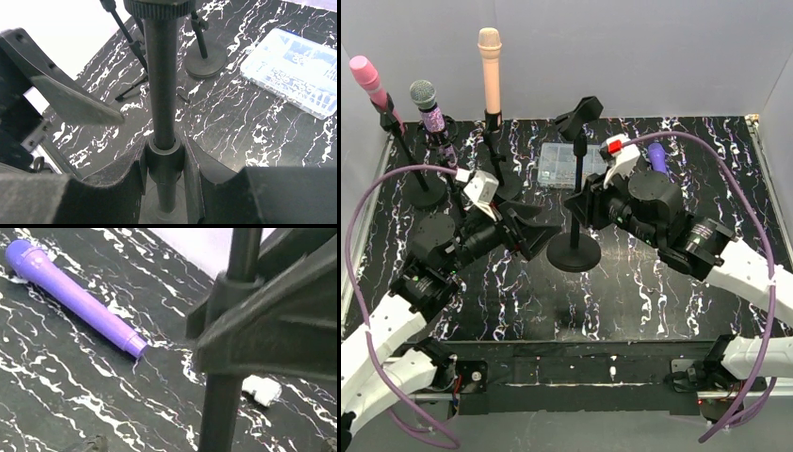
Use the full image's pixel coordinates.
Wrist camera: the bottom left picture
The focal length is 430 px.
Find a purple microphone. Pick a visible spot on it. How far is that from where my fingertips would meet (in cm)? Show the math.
Where the fingertips would meet: at (211, 445), depth ≈ 14.9 cm
Purple microphone: at (74, 296), depth ≈ 58.0 cm
Ahead = object depth - fingertip depth = 58.0 - 14.9 = 43.1 cm
Right of the fingertips ≈ -19.3 cm
Down from the fingertips ≈ -15.0 cm
Total distance = √(ahead² + right² + down²) = √(43.1² + (-19.3)² + (-15.0)²) = 49.5 cm
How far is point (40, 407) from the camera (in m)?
0.483
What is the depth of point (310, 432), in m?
0.649
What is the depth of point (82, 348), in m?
0.567
